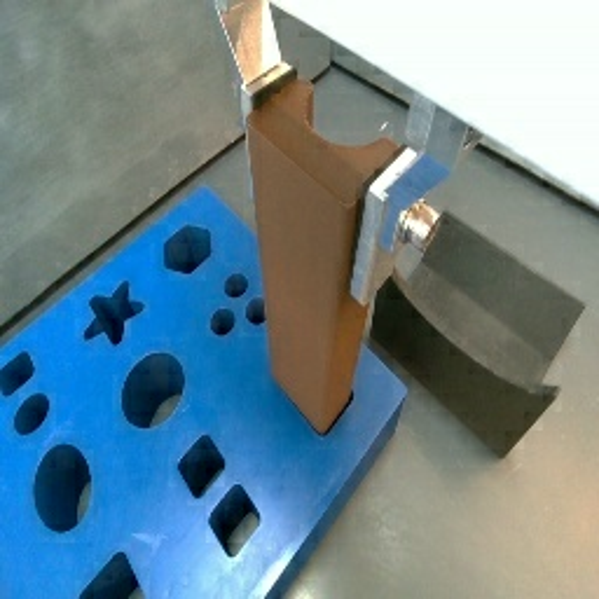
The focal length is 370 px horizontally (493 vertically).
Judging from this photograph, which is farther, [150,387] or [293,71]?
[150,387]

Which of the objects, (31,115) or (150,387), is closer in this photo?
(150,387)

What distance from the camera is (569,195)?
0.37 m

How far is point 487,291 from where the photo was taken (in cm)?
30.9

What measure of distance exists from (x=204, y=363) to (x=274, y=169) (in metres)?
0.15

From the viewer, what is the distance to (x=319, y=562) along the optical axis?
23.9cm

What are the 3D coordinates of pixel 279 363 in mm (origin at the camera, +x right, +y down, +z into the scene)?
(-8, 28, 220)

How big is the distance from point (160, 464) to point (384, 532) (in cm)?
15.0

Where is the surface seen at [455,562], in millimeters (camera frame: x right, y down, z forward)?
(105, 126, 234)

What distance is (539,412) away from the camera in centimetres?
21.5

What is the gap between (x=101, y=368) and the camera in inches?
10.17

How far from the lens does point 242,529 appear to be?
24.8 centimetres

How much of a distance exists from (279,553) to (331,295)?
0.12m

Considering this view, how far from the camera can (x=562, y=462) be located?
25.7 cm

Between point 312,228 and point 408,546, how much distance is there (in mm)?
192

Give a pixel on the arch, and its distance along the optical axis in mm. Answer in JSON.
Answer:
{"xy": [310, 277], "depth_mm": 146}

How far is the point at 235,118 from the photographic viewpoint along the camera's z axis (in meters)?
0.44

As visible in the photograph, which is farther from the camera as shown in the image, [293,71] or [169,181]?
[169,181]
